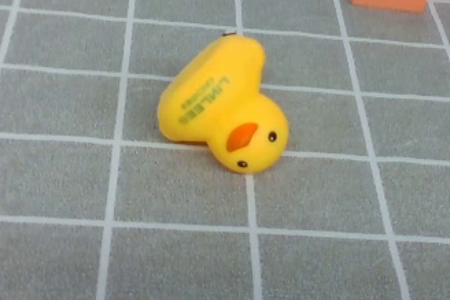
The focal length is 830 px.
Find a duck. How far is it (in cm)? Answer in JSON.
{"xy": [211, 104], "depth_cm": 28.5}
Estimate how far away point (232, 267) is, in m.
0.27
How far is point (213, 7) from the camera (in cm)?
38.9
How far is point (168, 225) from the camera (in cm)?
28.4
